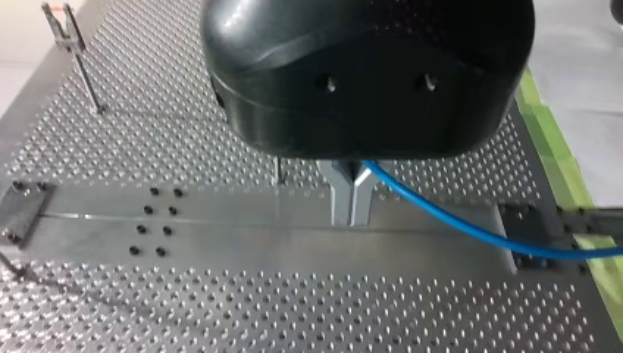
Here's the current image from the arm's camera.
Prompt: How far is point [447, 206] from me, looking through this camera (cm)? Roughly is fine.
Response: Around 59 centimetres.

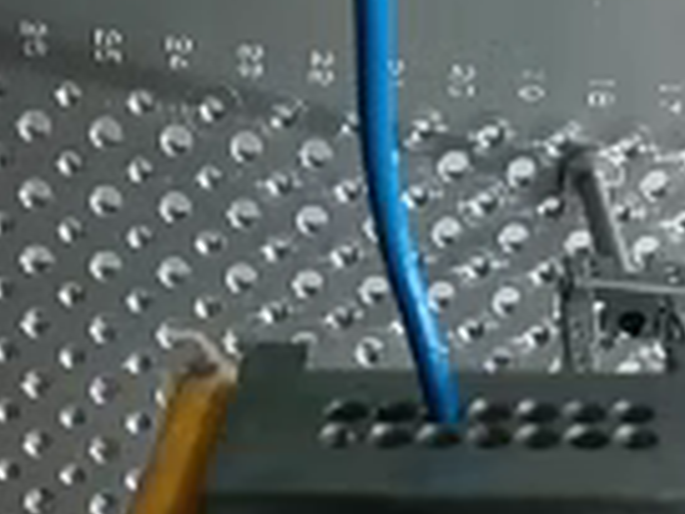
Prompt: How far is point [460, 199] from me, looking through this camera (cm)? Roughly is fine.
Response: Around 44 centimetres.

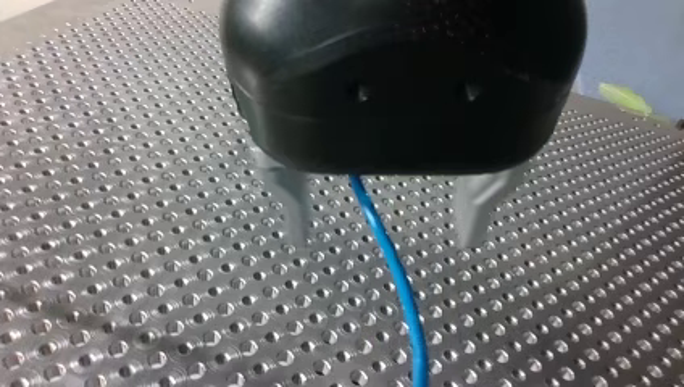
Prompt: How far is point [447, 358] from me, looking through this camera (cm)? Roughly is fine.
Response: Around 28 centimetres.

